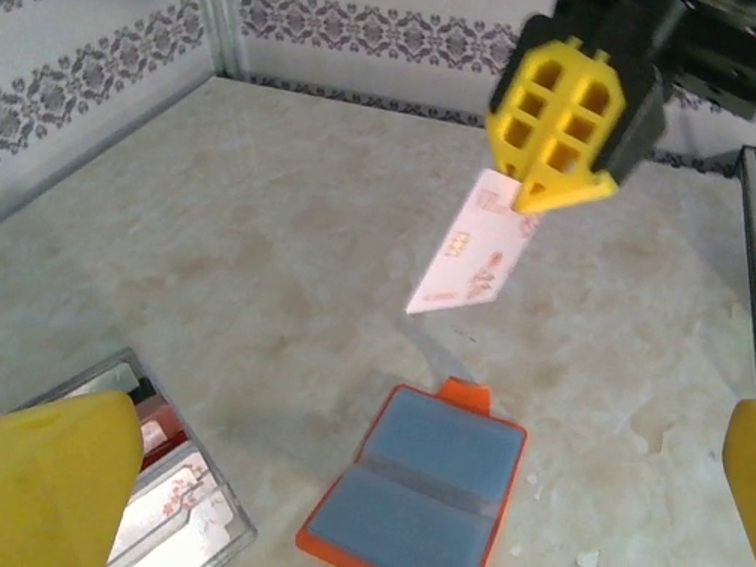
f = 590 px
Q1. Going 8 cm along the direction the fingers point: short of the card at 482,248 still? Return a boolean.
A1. true

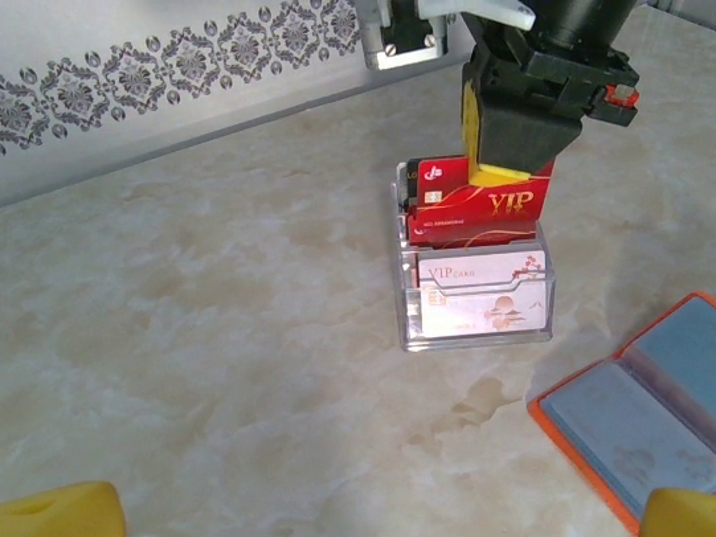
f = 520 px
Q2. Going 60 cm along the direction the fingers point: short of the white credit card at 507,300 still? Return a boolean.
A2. false

